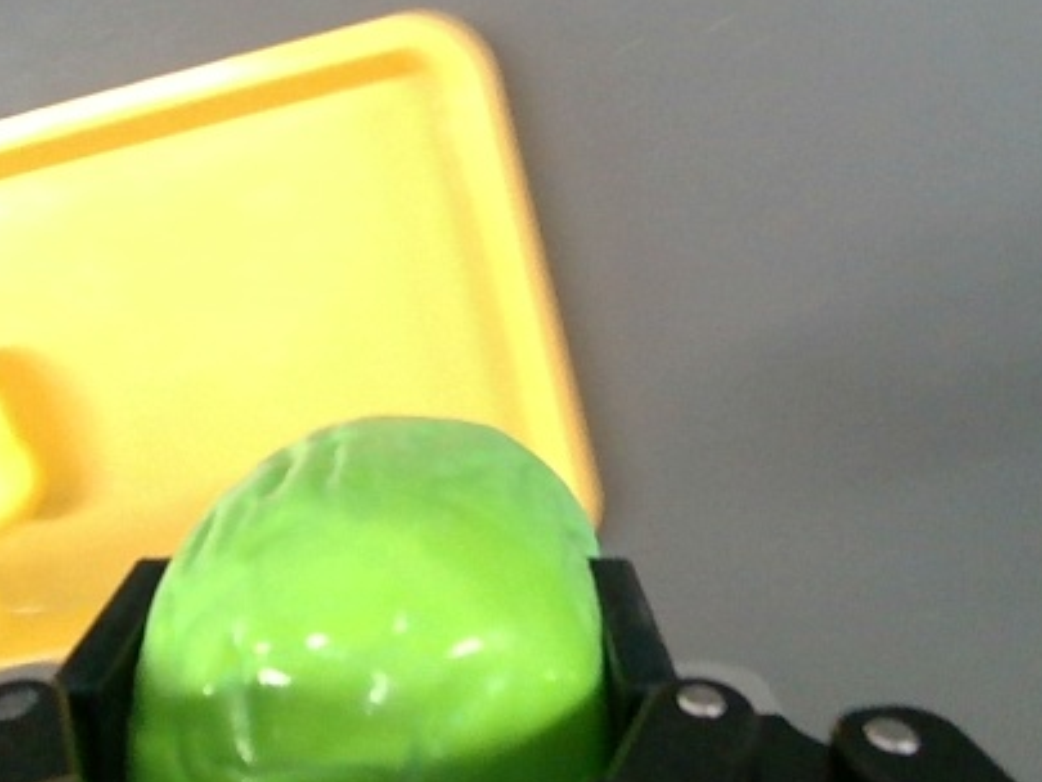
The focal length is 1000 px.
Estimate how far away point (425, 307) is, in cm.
47.0
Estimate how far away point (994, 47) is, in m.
0.439
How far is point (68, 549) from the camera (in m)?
0.491
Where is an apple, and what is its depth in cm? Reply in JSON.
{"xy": [369, 639], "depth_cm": 11.3}
